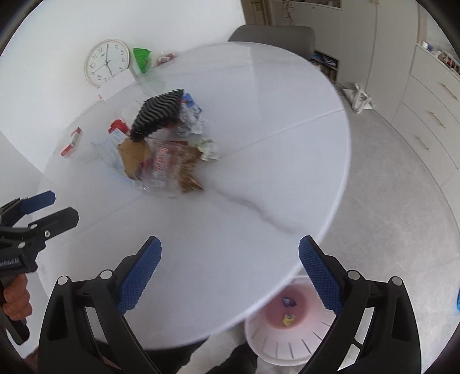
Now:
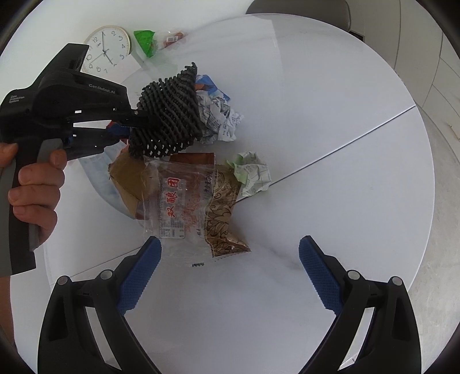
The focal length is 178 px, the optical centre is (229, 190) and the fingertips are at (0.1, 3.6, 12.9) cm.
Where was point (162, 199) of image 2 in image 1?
[154, 160]
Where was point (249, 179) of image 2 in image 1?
[206, 151]
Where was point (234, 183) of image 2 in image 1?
[198, 154]
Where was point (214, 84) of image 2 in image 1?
[192, 100]
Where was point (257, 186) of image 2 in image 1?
[210, 156]
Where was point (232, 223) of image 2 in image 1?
[194, 174]
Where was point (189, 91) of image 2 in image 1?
[174, 105]
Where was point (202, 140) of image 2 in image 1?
[180, 133]
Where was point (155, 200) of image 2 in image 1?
[149, 161]
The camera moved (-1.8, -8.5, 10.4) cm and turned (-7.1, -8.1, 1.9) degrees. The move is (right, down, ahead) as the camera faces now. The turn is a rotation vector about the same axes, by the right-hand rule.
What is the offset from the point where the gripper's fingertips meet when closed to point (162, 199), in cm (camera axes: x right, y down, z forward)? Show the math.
Match in image 1: (154, 160)
Lens distortion: small
With the camera's turn undone = (154, 160) rotated by (7.1, 8.1, -1.9) degrees = (179, 141)
Parallax in y = 141 - 199 = -58 px
Pixels from centre = 141 - 190 = -49 px
Depth = (focal length * move down - pixels from centre * move ahead) / parallax = (178 * (-8.5) - (-49) * 10.4) / (-58) = (-1513 - (-509.6)) / (-58) = -1003.4 / (-58) = 17.3 cm
Right of the camera ≈ -6.8 cm
Down from the camera ≈ 0.9 cm
Offset = (right, down, depth) - fingertips = (-6.8, 0.9, 17.3) - (0.1, 3.6, 12.9) = (-6.9, -2.7, 4.4) cm
Is that point where the fingertips would close? no
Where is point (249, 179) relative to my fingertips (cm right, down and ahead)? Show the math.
Match in image 1: (206, 151)
Lens distortion: small
With the camera's turn undone = (206, 151) rotated by (7.1, 8.1, -1.9) degrees = (229, 128)
Parallax in y = 128 - 179 = -51 px
Pixels from centre = 128 - 190 = -62 px
Depth = (focal length * move down - pixels from centre * move ahead) / parallax = (178 * (-8.5) - (-62) * 10.4) / (-51) = (-1513 - (-644.8)) / (-51) = -868.2 / (-51) = 17.0 cm
Right of the camera = (x - centre x) * depth / focal length = (249 - 229) * 17.0 / 178 = 1.9 cm
Down from the camera = (y - centre y) * depth / focal length = (179 - 190) * 17.0 / 178 = -1.1 cm
Offset = (right, down, depth) - fingertips = (1.9, -1.1, 17.0) - (0.1, 3.6, 12.9) = (1.8, -4.7, 4.1) cm
Is that point where the fingertips would close? no
